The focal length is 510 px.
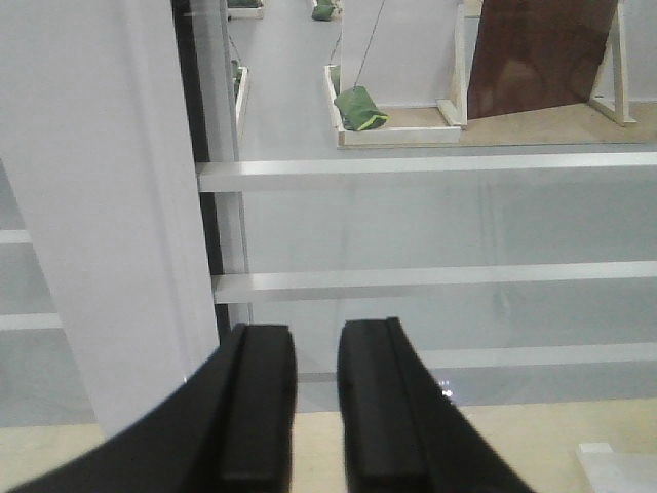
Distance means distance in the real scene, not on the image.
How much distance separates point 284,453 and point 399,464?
19 millimetres

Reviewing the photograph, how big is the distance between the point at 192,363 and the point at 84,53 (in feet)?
0.559

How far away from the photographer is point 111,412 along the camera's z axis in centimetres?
29.7

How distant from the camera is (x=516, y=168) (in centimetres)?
29.4

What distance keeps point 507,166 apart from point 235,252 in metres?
0.165

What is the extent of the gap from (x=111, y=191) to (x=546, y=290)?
0.247m

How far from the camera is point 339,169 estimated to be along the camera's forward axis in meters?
0.300

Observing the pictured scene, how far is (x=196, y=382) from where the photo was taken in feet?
0.294

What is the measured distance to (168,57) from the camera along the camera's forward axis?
0.234m

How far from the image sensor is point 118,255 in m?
0.262

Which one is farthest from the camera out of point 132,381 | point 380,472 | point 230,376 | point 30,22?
point 132,381

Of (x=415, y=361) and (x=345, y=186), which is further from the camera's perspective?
(x=345, y=186)

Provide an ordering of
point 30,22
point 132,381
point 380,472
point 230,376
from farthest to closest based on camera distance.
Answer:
point 132,381, point 30,22, point 230,376, point 380,472

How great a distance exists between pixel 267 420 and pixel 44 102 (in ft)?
0.722

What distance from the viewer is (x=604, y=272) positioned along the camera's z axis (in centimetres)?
29.5

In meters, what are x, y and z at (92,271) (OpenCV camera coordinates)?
(-0.120, 0.025, 0.270)

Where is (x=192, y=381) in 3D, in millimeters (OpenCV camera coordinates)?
(-23, 28, 91)

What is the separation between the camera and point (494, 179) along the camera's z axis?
0.961ft

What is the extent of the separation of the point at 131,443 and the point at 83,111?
20.9cm

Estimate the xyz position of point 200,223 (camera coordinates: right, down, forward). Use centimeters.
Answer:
(-5.7, 0.0, 24.2)

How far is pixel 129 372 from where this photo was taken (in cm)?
28.8

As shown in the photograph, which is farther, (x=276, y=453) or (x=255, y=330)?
(x=255, y=330)

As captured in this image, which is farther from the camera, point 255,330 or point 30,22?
point 30,22
